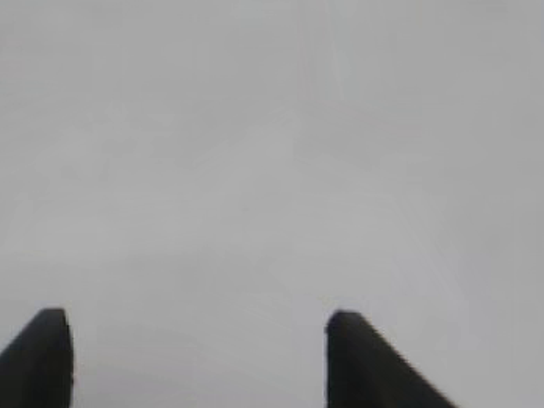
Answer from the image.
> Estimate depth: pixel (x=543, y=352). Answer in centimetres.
36.0 centimetres
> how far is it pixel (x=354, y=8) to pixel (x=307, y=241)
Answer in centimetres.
18.0 centimetres
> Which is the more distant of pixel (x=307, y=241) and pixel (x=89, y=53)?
pixel (x=89, y=53)
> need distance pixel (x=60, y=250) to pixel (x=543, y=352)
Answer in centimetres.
21.8 centimetres
